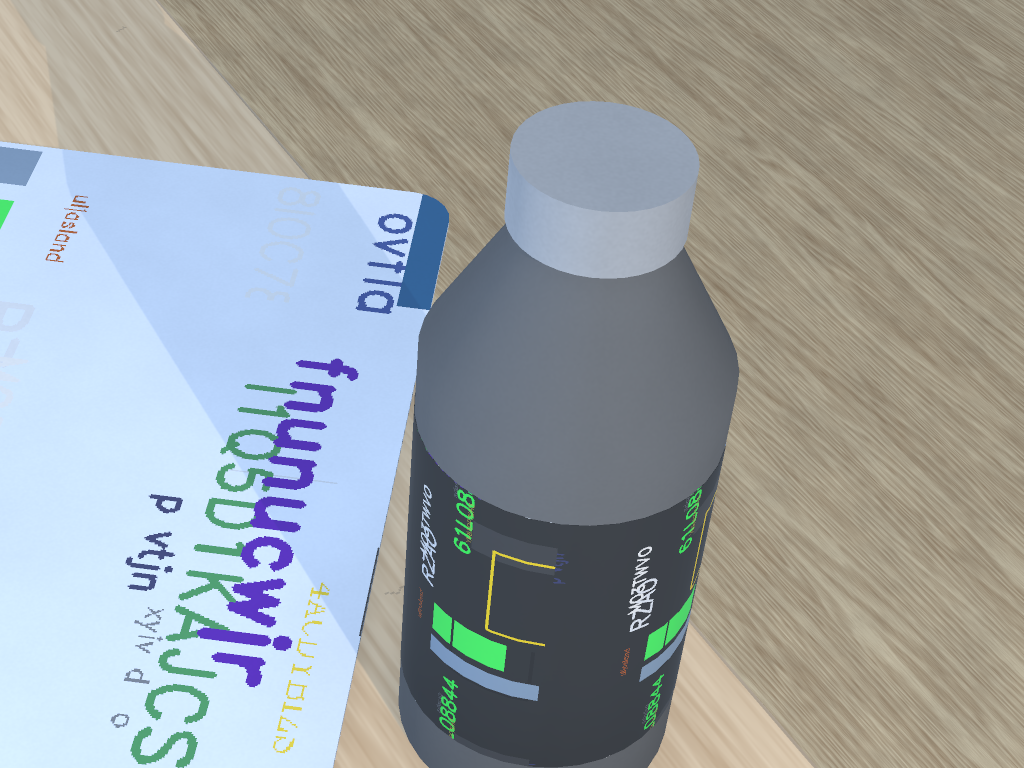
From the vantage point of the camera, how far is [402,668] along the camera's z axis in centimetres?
37.3

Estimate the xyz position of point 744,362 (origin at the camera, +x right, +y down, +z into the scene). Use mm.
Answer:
(228, -21, 1834)

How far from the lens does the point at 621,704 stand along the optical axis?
0.350 m

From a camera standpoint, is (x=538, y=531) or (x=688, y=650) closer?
(x=538, y=531)

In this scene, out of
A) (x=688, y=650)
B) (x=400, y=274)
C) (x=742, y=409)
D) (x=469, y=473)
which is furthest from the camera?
(x=742, y=409)

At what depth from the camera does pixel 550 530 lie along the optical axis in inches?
12.34

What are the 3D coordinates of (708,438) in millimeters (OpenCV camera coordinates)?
(33, 9, 313)

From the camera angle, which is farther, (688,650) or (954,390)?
(954,390)

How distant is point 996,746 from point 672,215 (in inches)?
51.55

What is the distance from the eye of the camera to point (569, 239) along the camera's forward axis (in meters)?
0.289

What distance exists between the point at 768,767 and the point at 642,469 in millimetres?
102

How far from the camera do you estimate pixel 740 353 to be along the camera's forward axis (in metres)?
1.844

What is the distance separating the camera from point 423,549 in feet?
1.109

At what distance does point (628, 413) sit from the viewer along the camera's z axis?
302mm

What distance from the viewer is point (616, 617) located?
13.01 inches

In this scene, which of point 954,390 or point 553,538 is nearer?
point 553,538

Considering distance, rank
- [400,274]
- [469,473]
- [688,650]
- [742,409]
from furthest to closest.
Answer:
[742,409] → [400,274] → [688,650] → [469,473]

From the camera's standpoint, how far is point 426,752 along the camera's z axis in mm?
371

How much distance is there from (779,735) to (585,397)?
0.119 meters

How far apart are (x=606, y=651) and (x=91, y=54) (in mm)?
296

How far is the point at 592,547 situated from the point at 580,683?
37 mm

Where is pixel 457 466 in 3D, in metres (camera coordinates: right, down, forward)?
(-0.009, 0.014, 0.315)

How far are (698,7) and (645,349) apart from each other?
2.090m
